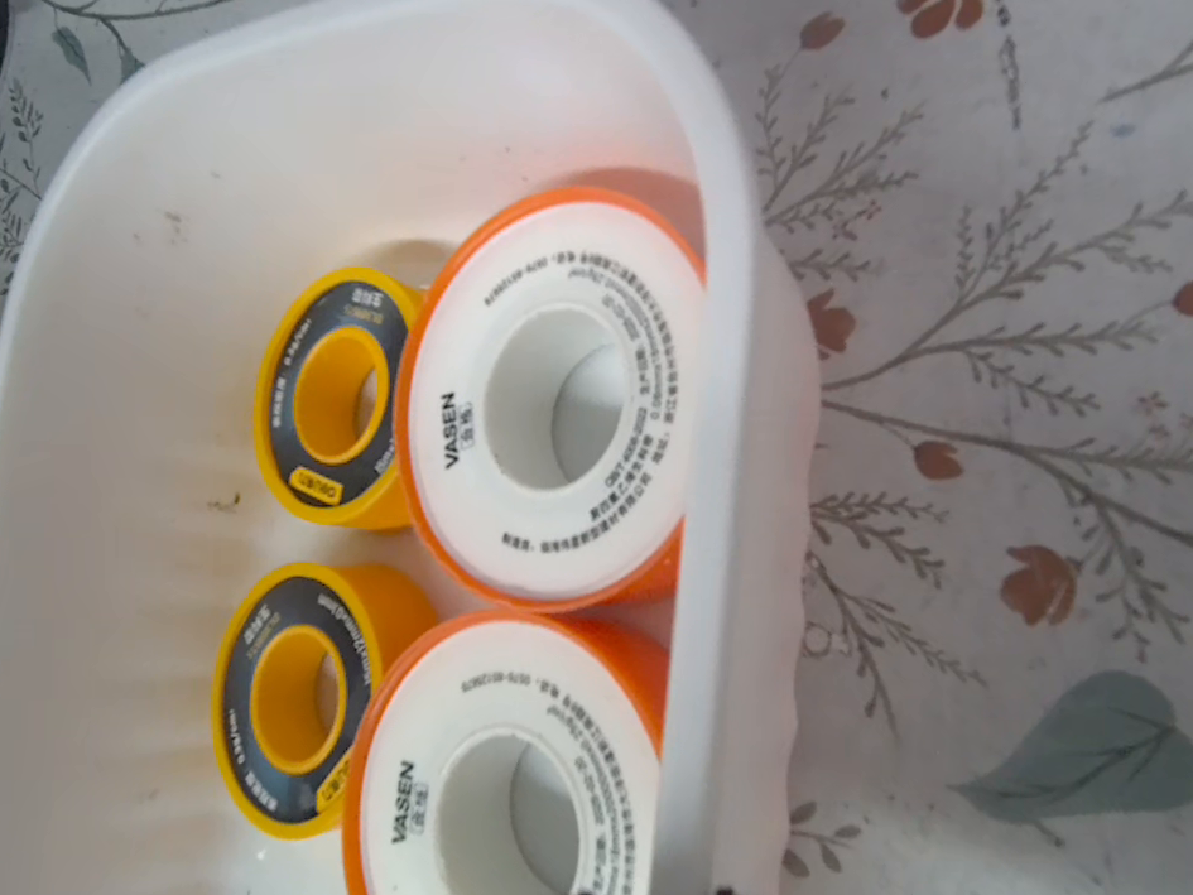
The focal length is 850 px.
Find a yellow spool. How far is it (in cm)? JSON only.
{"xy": [327, 442], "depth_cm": 18.6}
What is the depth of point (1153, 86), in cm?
13.7
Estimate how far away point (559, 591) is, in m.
0.14
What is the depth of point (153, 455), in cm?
19.0
